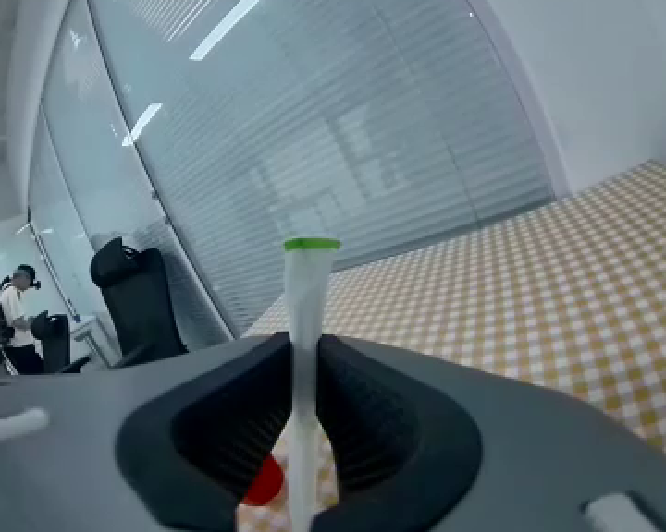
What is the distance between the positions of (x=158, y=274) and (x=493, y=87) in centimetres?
119.0

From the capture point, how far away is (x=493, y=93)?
0.390 metres

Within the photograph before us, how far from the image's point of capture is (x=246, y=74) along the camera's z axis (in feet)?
1.786

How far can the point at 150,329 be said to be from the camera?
1053 mm

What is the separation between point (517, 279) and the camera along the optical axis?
317 mm

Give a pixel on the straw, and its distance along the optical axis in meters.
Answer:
[309,289], 0.100 meters

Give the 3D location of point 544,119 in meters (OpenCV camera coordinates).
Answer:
(0.361, -0.223, 0.366)

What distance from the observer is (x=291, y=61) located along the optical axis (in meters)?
0.492

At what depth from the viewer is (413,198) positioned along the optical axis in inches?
21.41

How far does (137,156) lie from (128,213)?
316 millimetres

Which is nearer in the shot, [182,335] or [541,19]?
[541,19]

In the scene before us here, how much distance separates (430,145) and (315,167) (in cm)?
25.4

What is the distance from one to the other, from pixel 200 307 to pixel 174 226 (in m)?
0.342

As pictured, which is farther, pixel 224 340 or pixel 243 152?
pixel 224 340

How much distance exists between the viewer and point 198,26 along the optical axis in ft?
1.699

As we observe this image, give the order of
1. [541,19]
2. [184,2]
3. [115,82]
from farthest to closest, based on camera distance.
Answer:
[115,82] → [184,2] → [541,19]

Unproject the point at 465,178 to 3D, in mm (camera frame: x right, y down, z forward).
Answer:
(252, -156, 485)

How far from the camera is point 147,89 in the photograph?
0.688m
